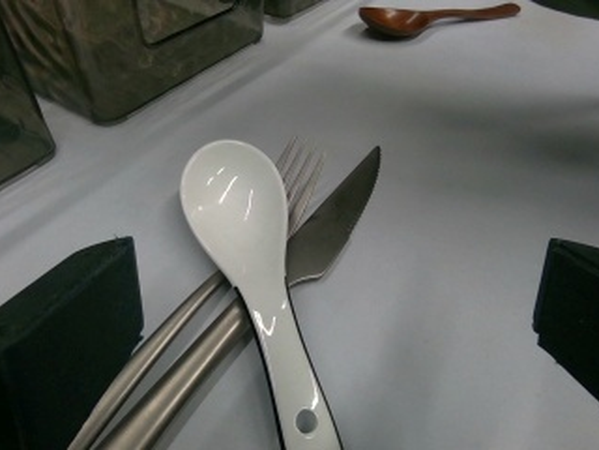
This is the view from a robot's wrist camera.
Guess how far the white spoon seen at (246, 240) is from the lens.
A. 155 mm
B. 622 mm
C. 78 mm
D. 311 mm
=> A
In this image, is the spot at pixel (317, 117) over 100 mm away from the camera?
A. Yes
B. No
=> A
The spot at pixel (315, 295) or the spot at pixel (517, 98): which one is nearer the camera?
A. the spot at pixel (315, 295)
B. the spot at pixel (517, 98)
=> A
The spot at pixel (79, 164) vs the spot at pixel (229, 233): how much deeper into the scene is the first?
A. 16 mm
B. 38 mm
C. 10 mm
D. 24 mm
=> B
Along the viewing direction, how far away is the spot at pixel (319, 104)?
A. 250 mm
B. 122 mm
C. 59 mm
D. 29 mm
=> A
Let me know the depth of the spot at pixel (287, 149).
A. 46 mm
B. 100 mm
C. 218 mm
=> C
